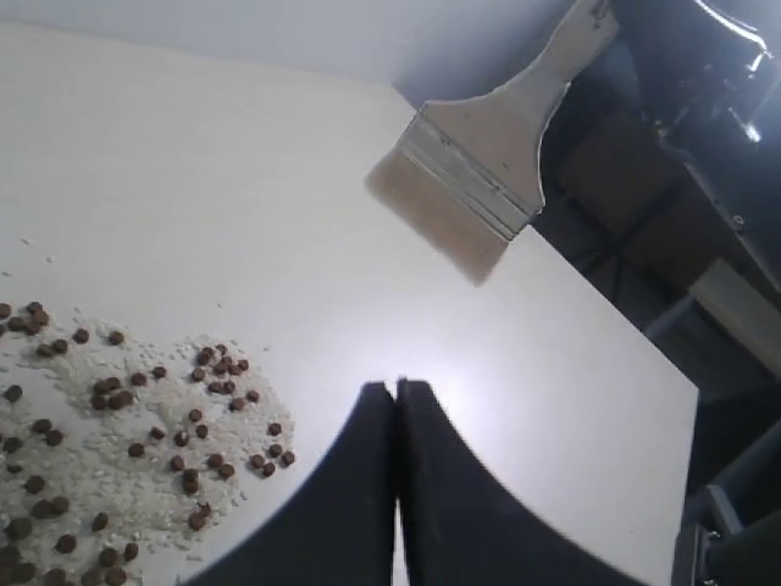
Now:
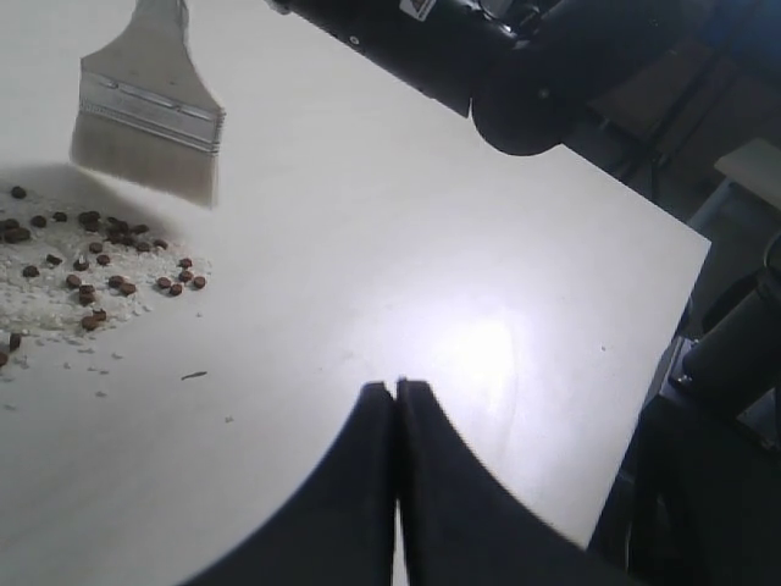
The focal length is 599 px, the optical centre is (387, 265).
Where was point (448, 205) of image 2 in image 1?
[488, 346]
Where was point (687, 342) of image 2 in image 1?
[705, 533]
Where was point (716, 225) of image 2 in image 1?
[673, 337]
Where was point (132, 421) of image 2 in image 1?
out of view
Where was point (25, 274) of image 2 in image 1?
[130, 453]
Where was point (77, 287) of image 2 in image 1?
[180, 470]
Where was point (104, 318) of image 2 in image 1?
[208, 512]
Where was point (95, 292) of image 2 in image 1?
[198, 477]
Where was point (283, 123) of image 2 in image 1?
[344, 240]
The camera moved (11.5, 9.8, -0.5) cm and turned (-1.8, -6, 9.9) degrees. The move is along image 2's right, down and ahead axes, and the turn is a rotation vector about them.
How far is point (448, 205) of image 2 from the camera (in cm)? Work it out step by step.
Match in image 1: (488, 346)
Lens distortion: small
Without the rotation = (488, 346) rotated by (1.8, 6, -9.9) degrees = (564, 304)
Shift in x = 564 - 448 = 116 px
Pixels from centre = 564 - 387 = 177 px
Depth = (focal length * move right - pixels from centre * move ahead) / shift = (599 * 11.5 - 177 * (-0.5)) / 116 = (6888.5 - (-88.5)) / 116 = 6977 / 116 = 60.1 cm
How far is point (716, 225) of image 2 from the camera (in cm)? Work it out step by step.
Match in image 1: (673, 337)
Lens distortion: small
Without the rotation = (673, 337) rotated by (1.8, 6, -9.9) degrees = (761, 263)
Shift in x = 761 - 716 = 45 px
Pixels from centre = 761 - 387 = 374 px
Depth = (focal length * move right - pixels from centre * move ahead) / shift = (599 * 11.5 - 374 * (-0.5)) / 45 = (6888.5 - (-187)) / 45 = 7075.5 / 45 = 157.2 cm
